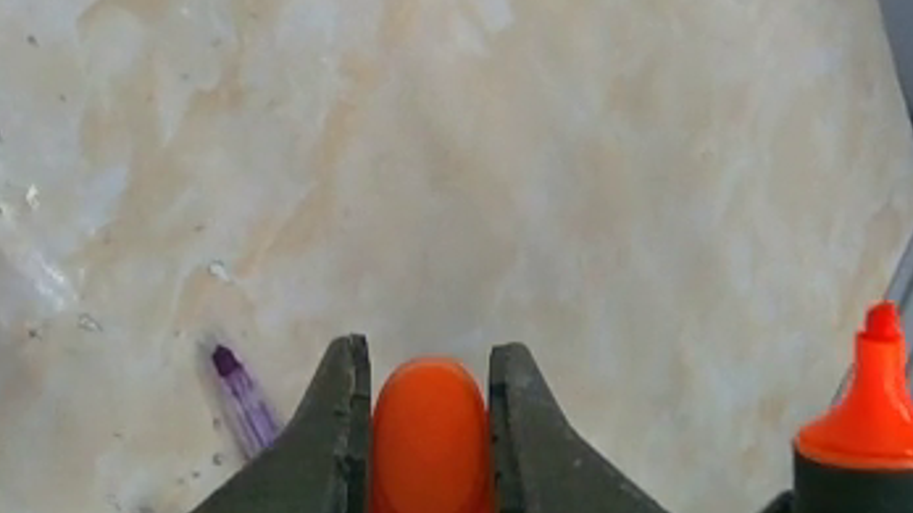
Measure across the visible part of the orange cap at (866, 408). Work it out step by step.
Actual size: about 2.1 cm
Opposite edges: (796, 442), (909, 388)
Size in the image = sqrt((909 - 796)^2 + (442 - 388)^2) = 125 px
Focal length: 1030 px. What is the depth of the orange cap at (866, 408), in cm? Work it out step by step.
Distance from the camera = focal length * actual size / size in the image = 1030 * 2.1 / 125 = 17.3 cm
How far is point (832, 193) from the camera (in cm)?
41.8
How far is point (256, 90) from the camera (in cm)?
21.8
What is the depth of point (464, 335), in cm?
26.8
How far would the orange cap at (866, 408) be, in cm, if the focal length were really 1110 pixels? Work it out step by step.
Distance from the camera = focal length * actual size / size in the image = 1110 * 2.1 / 125 = 18.6 cm
